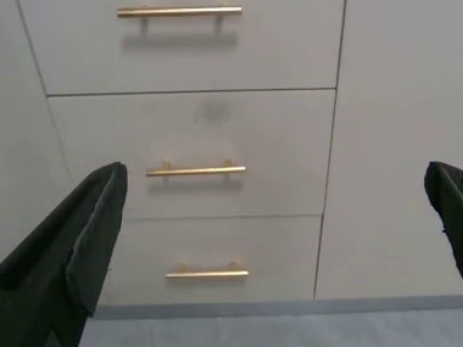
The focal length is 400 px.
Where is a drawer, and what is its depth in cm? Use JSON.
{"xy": [268, 48], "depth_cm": 50.8}
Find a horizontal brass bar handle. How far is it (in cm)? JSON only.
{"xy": [193, 11], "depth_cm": 46.8}
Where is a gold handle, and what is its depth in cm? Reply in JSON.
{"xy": [166, 171], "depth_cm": 60.5}
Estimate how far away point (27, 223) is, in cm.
66.3
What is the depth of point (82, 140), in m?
0.570
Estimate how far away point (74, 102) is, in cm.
53.5
